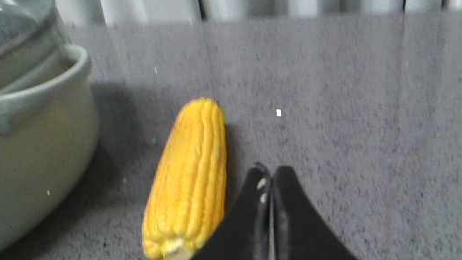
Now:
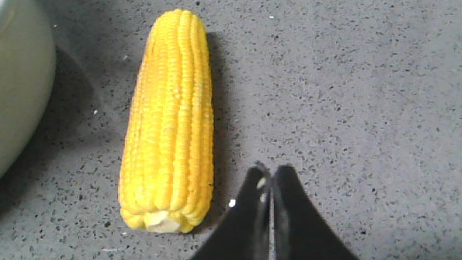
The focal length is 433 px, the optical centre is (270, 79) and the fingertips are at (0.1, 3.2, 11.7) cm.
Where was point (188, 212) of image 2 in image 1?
[201, 241]
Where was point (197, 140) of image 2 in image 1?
[212, 186]
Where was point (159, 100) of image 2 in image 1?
[183, 156]
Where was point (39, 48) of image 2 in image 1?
[87, 123]
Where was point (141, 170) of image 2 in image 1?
[164, 203]
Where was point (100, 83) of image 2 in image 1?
[131, 160]
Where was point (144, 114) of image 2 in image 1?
[170, 165]
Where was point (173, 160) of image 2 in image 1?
[191, 196]
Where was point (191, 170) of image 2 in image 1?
[206, 206]
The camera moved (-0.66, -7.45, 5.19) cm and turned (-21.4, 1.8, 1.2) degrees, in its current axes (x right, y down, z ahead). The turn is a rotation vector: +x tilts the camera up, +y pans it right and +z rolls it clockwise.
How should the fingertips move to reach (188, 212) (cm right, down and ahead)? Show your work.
Same point in image 1: (201, 241)
Lens distortion: small
Without the rotation = (201, 241) rotated by (21.4, -1.8, -1.2) degrees = (193, 74)
Disparity in y = 74 - 212 = -138 px
Pixels from centre = 74 - 79 = -5 px
Depth = (focal length × move down - pixels from centre × move ahead) / disparity = (433 × (-7.45) - (-5) × 5.19) / (-138) = (-3225.85 - (-25.95)) / (-138) = -3199.9 / (-138) = 23.2 cm
Right of the camera = (x - centre x) × depth / focal length = (188 - 270) × 23.2 / 433 = -4.4 cm
Down from the camera = (y - centre y) × depth / focal length = (212 - 79) × 23.2 / 433 = 7.1 cm
Offset = (right, down, depth) - fingertips = (-4.4, 7.1, 23.2) - (0.1, 3.2, 11.7) = (-4.5, 3.9, 11.5) cm
Between the fingers? no
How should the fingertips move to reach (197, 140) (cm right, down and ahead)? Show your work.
Same point in image 1: (212, 186)
Lens distortion: small
Without the rotation = (212, 186) rotated by (21.4, -1.8, -1.2) degrees = (200, 23)
Disparity in y = 23 - 140 = -117 px
Pixels from centre = 23 - 79 = -56 px
Depth = (focal length × move down - pixels from centre × move ahead) / disparity = (433 × (-7.45) - (-56) × 5.19) / (-117) = (-3225.85 - (-290.64)) / (-117) = -2935.21 / (-117) = 25.1 cm
Right of the camera = (x - centre x) × depth / focal length = (197 - 270) × 25.1 / 433 = -4.2 cm
Down from the camera = (y - centre y) × depth / focal length = (140 - 79) × 25.1 / 433 = 3.5 cm
Offset = (right, down, depth) - fingertips = (-4.2, 3.5, 25.1) - (0.1, 3.2, 11.7) = (-4.3, 0.3, 13.4) cm
Between the fingers? no
